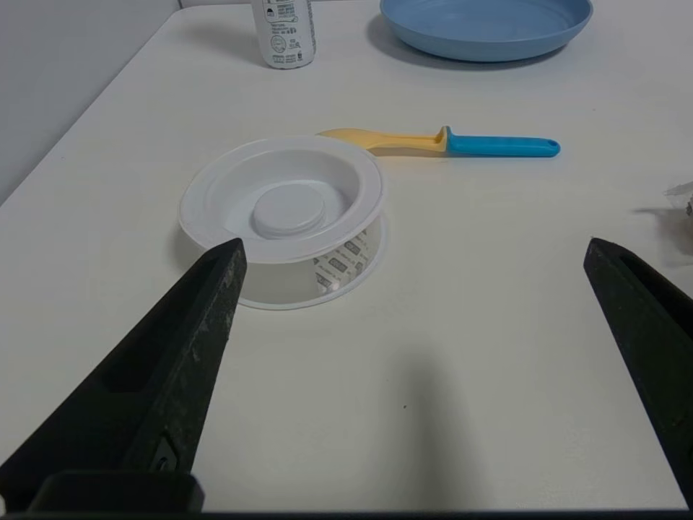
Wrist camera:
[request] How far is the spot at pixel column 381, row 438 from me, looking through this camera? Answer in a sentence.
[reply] Along the camera's viewing axis, the spot at pixel column 381, row 438 is 17 cm out.
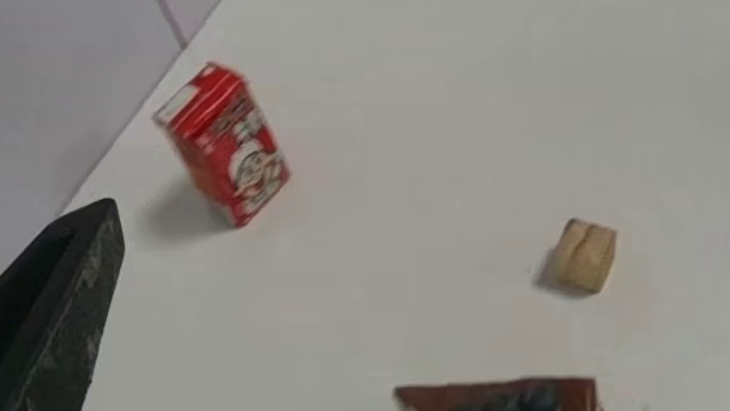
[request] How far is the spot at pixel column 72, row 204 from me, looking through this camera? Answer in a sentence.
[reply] Along the camera's viewing axis, the spot at pixel column 72, row 204 is 55 cm out.
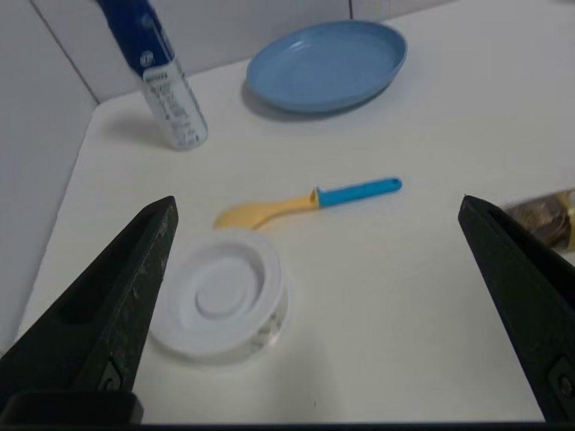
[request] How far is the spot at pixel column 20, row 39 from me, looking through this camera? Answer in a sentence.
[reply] Along the camera's viewing axis, the spot at pixel column 20, row 39 is 44 cm out.
